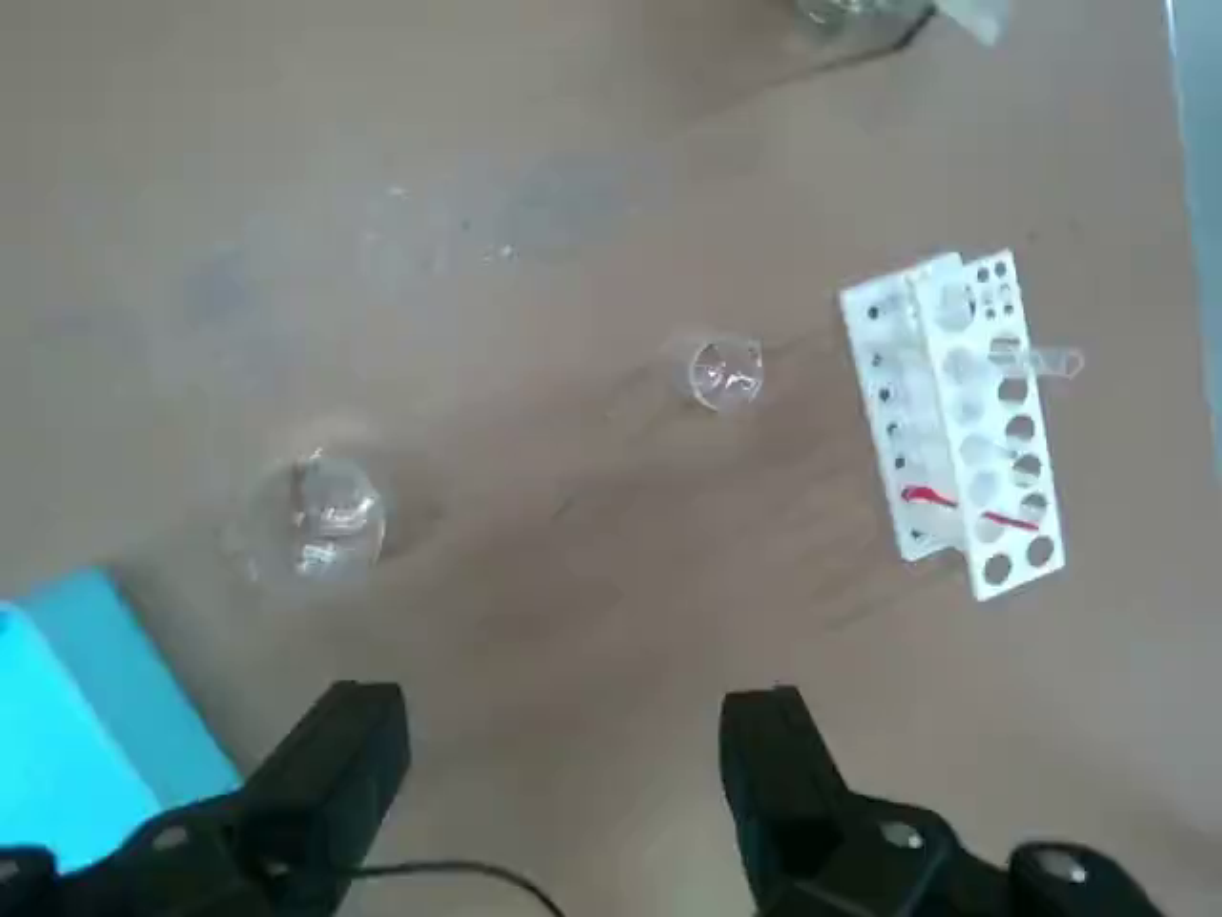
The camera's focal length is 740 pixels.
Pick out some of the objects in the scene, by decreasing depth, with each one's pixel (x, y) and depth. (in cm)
clear glass container: [722, 373], 53.0 cm
clear glass container: [317, 518], 48.7 cm
white test tube rack: [959, 434], 47.5 cm
clear test tube: [1014, 362], 45.3 cm
blue box: [98, 738], 38.3 cm

